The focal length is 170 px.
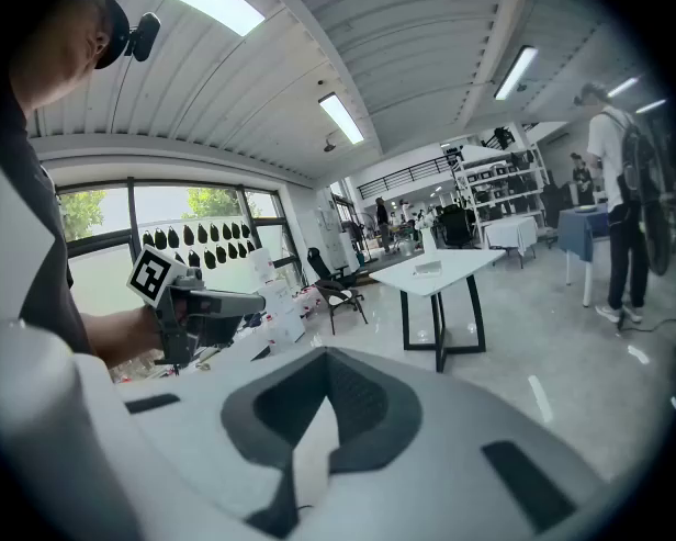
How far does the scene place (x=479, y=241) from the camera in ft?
9.924

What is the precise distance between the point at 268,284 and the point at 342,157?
320.9 centimetres

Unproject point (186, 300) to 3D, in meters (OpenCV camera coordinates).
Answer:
(-0.192, 0.039, 0.163)

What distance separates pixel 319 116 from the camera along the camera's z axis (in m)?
1.846

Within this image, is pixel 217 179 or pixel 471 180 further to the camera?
pixel 471 180

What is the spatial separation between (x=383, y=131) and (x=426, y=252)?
9.582 ft

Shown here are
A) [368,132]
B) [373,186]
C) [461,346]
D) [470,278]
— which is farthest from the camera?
[373,186]

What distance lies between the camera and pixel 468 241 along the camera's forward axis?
110.60 inches

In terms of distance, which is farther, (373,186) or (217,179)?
(373,186)

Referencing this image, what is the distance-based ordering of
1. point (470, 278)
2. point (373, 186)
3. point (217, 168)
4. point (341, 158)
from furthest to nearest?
point (373, 186), point (341, 158), point (217, 168), point (470, 278)

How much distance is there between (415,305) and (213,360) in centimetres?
248.7

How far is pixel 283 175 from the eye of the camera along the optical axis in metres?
2.957

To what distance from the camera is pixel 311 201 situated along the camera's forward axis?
3.903 metres

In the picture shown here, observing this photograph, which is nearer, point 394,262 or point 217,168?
point 217,168

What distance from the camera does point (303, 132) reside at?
6.837 feet

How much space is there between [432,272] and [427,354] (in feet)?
2.616

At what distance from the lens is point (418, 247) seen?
4.436m

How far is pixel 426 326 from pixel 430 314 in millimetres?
246

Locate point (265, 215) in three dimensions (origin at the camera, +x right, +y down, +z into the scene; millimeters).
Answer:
(-1408, -1065, 2951)

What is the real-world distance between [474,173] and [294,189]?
3.791 meters

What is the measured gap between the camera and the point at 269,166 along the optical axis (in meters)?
2.582

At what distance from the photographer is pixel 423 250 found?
3954mm

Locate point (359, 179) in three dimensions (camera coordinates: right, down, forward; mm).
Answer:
(996, -4142, 6949)
